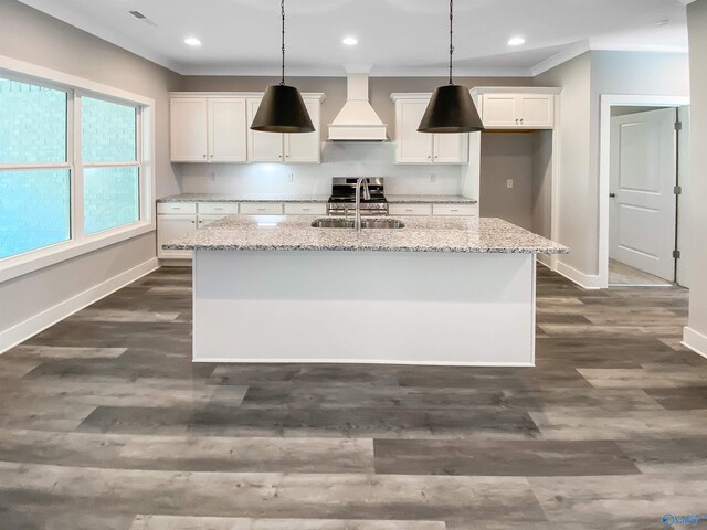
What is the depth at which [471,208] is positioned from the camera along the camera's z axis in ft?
23.0

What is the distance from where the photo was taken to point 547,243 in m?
3.30

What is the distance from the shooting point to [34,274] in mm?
4402

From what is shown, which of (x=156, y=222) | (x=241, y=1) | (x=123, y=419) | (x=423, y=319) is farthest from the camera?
(x=156, y=222)

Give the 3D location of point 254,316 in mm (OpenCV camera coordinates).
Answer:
(-605, 314, 3672)

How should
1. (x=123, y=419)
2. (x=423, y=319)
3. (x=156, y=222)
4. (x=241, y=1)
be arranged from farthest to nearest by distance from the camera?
(x=156, y=222), (x=241, y=1), (x=423, y=319), (x=123, y=419)

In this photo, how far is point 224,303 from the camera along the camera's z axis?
3.66 metres

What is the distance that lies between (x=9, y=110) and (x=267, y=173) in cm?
378

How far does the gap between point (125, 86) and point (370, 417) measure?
461 cm

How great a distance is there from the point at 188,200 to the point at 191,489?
5.15 meters

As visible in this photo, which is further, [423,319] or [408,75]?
[408,75]

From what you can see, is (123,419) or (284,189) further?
(284,189)

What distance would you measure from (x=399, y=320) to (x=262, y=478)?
154cm

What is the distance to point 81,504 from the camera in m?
2.17

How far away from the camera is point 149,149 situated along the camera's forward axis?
22.1ft

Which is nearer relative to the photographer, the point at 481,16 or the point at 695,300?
the point at 695,300

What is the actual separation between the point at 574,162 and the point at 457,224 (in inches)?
108

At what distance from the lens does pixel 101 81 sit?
17.8ft

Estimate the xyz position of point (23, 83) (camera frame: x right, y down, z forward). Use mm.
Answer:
(-2401, -1323, 4367)

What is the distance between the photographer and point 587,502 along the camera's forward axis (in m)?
2.17

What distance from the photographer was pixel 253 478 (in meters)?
2.35

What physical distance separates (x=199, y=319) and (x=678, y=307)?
4.10 m

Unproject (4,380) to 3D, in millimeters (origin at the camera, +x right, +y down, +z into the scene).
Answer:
(-1987, 658, 3420)
